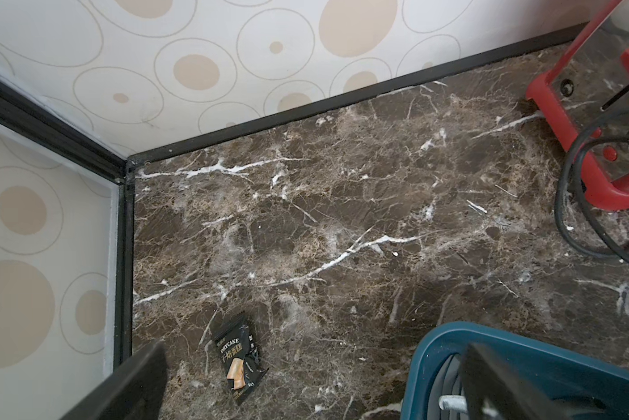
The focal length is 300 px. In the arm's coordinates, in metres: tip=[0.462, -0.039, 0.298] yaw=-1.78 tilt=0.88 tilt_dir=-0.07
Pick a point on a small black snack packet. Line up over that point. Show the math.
Small black snack packet: at (233, 340)
Spot straight below the gripper: (353, 333)
Error right in the image: about -0.139 m
Error up in the image: about -0.006 m
Image right, in the arm's axes = (cos(yaw), sin(yaw)) = (cos(-1.78), sin(-1.78)) = (-0.208, -0.978)
Image up, in the arm's axes = (-sin(yaw), cos(yaw)) = (0.978, -0.208)
Move = error right * image right + error up * image up = -0.139 * (-0.208, -0.978) + (-0.006) * (0.978, -0.208) = (0.023, 0.137) m
New position = tip + move = (0.462, -0.039) + (0.023, 0.137) = (0.485, 0.098) m
Length of the move = sqrt(0.023^2 + 0.137^2) = 0.139 m
Lined up before the move (within 0.02 m)? 0.139 >= 0.02, so no
